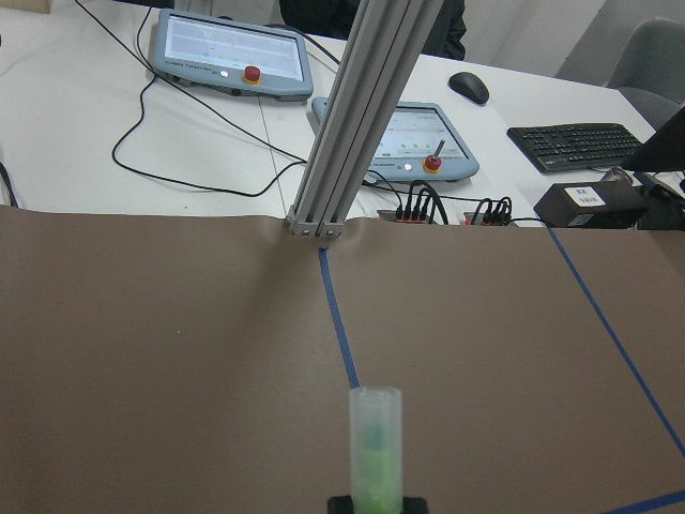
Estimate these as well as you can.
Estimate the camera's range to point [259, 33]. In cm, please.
Approximately 105.2 cm.
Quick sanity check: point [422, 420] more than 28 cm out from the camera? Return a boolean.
True
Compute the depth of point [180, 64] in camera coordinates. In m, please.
Approximately 0.905 m.
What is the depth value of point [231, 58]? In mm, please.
Approximately 964 mm.
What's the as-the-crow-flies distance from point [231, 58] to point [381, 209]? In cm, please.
Approximately 42.9 cm.
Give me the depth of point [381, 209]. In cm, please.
Approximately 85.6 cm.
